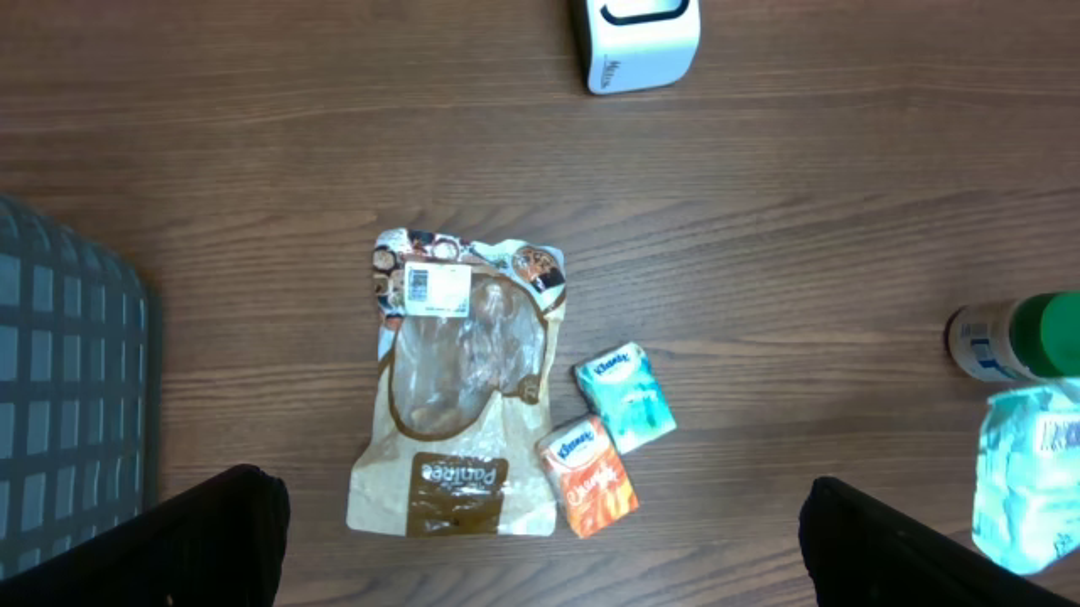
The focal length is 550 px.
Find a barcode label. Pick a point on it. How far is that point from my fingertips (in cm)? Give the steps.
Where the fingertips would meet: pixel (537, 498), depth ~ 9.5 cm
Barcode label: pixel (436, 280), depth ~ 41.0 cm
Forward = object depth - fingertip depth = 41.0 - 9.5 = 31.5 cm
Right of the fingertips ~ -7.9 cm
Down from the fingertips ~ -5.2 cm
Straight-line distance = sqrt(forward**2 + right**2 + down**2) = sqrt(31.5**2 + (-7.9)**2 + (-5.2)**2) = 32.9 cm
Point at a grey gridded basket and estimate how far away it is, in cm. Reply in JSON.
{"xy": [80, 339], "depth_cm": 31.1}
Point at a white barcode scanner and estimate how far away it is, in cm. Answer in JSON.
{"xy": [638, 34], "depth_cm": 41.9}
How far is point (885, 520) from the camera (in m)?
0.075
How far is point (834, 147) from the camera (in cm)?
48.7
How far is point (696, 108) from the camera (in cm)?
48.2
